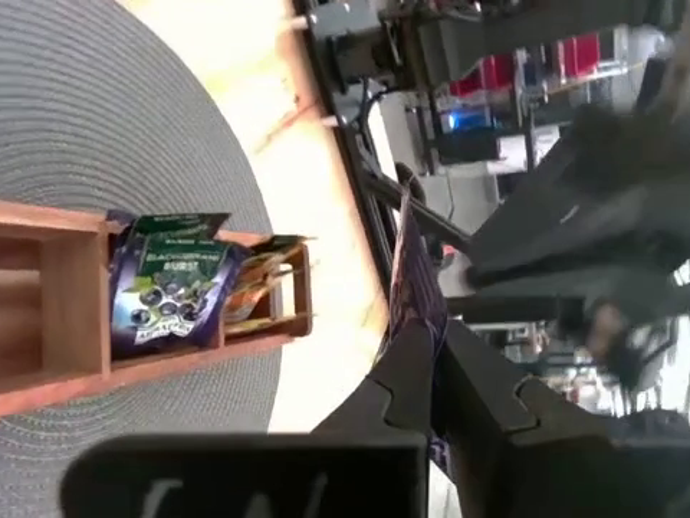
**Question:** Compare the depth of the spot at pixel (532, 131) and the navy sachet at (166, 281). Which is farther?
**Answer:** The spot at pixel (532, 131), I'd say.

**Question:** The spot at pixel (191, 180) or the spot at pixel (35, 255), farther from camera?
**Answer:** The farther one is the spot at pixel (191, 180).

**Question:** Find the depth of the spot at pixel (670, 229). I need it in m.
**Answer:** I'd say 0.156 meters.

**Question:** What depth does the camera see the spot at pixel (407, 135) at? I need it in m.
**Answer:** I'd estimate 3.706 meters.

